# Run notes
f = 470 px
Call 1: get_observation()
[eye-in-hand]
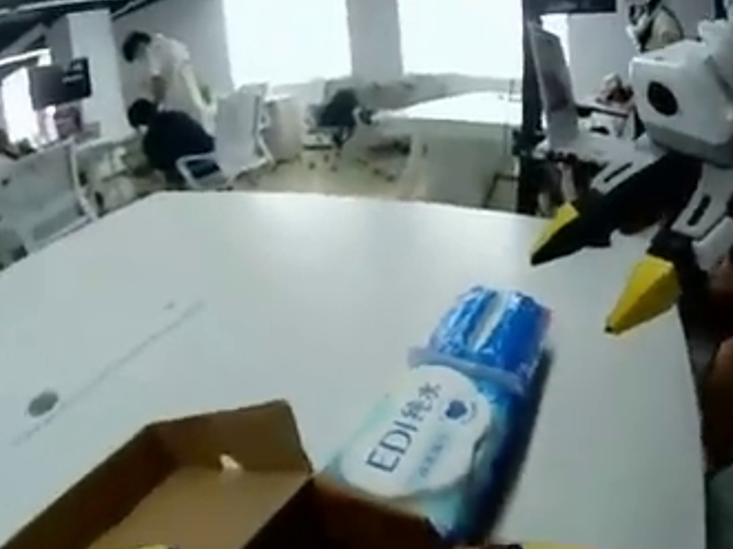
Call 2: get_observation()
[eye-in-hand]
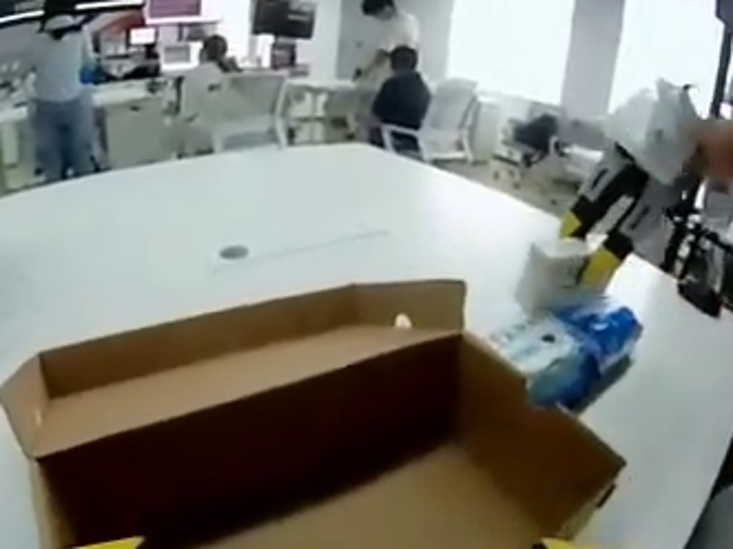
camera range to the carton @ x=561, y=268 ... 39.8 cm
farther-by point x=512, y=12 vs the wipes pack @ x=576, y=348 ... 441.3 cm
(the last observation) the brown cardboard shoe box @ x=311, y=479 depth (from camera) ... 29.6 cm
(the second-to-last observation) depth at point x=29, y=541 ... 21.0 cm
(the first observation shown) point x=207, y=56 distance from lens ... 538.8 cm
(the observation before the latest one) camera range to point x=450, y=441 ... 25.8 cm
